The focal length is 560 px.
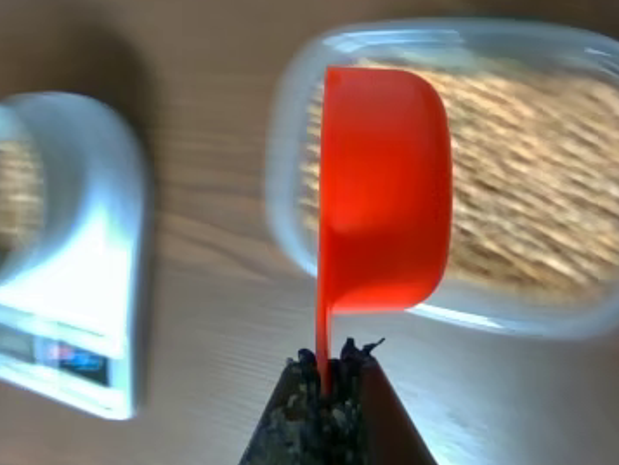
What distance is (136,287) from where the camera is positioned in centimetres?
38.6

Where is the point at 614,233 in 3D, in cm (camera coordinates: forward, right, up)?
(21.6, 11.8, 0.0)

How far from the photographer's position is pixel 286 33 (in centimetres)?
33.6

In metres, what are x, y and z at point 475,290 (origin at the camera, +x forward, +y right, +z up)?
(0.240, 0.071, -0.024)

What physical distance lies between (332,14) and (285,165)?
0.12 metres

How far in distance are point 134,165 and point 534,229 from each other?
0.26 metres

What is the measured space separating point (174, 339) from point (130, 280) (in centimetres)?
5.0

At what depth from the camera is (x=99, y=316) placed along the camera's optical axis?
38.9cm

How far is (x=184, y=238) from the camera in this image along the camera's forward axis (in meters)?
0.38

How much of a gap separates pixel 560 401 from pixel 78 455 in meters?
0.35

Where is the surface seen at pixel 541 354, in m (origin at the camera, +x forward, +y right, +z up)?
(0.284, 0.116, -0.061)

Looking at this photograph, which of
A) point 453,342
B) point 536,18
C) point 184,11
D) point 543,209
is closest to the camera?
point 543,209

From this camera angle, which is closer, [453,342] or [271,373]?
[453,342]

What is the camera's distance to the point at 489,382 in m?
0.30

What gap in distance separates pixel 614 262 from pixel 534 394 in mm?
101

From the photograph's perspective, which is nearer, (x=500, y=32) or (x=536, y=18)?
(x=500, y=32)

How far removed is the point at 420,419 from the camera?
314 millimetres

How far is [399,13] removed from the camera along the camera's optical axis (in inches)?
11.96

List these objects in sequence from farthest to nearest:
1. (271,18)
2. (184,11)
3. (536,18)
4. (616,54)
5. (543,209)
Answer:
1. (184,11)
2. (271,18)
3. (536,18)
4. (543,209)
5. (616,54)

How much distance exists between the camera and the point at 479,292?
9.40 inches

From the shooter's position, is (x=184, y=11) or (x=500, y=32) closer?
(x=500, y=32)

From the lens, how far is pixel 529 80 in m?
0.23

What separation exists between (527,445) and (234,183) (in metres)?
0.22
